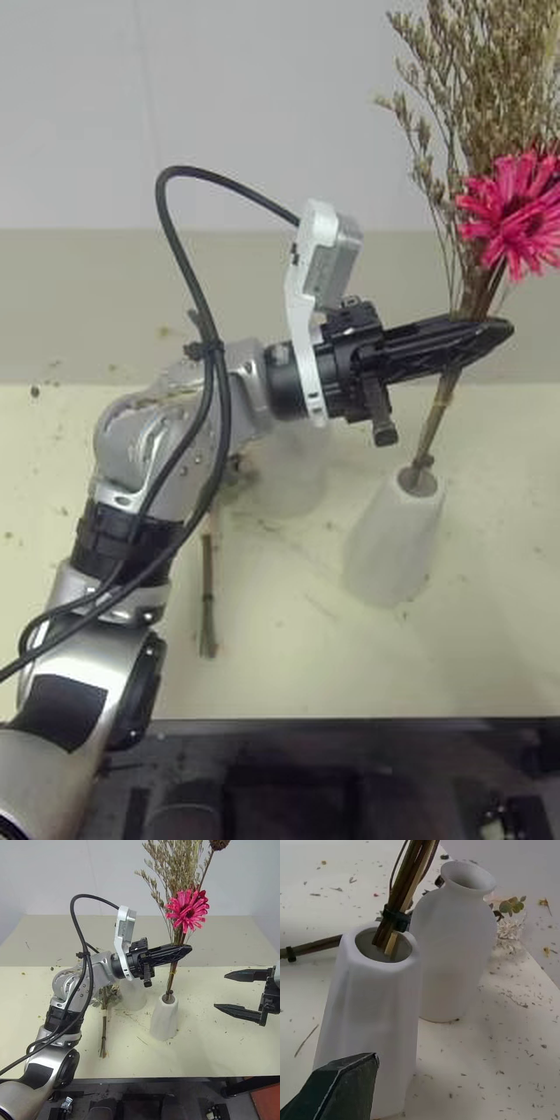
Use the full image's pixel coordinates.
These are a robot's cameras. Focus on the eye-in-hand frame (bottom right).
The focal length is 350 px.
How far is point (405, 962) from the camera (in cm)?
17.9
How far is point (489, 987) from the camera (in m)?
0.41
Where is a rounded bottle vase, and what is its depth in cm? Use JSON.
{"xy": [451, 942], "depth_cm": 28.1}
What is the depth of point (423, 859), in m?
0.16
